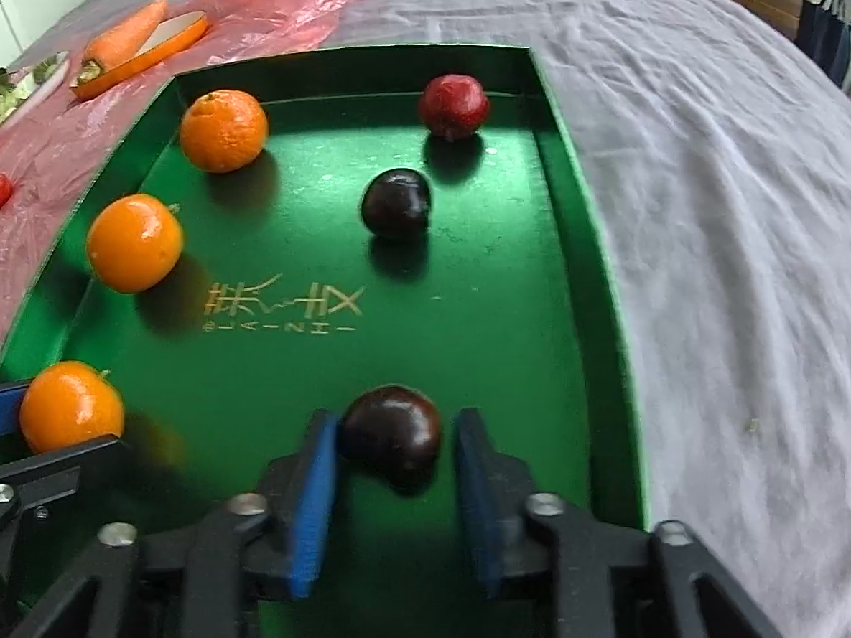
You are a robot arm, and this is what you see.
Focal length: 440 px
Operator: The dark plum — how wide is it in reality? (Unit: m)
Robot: 0.027 m
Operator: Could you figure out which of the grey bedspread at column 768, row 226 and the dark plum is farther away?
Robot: The grey bedspread
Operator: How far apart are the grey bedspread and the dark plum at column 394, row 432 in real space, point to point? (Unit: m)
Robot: 0.192 m
